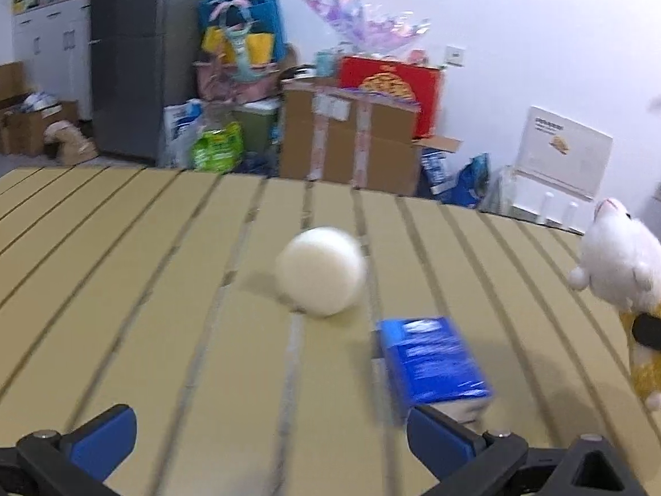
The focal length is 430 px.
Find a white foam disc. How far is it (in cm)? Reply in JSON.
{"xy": [321, 278], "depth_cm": 30.9}
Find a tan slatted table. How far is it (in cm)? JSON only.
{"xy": [48, 277], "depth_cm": 33.7}
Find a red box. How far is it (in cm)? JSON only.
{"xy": [390, 83], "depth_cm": 142.7}
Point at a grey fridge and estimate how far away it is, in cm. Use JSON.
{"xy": [156, 37], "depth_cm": 165.4}
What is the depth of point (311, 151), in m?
1.56
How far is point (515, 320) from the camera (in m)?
0.33
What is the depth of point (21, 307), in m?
0.30
